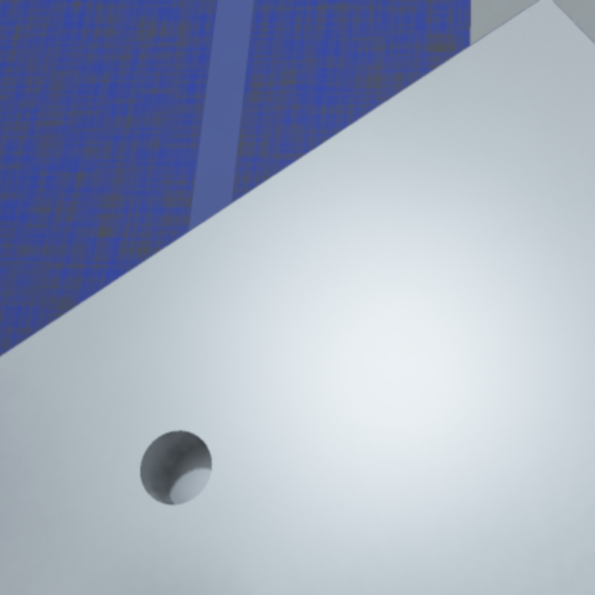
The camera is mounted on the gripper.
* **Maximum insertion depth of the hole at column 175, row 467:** 14 mm
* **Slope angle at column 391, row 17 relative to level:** 0 degrees
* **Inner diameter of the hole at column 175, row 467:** 12 mm
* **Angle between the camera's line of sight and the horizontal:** 67 degrees
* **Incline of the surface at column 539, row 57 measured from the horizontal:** 0 degrees
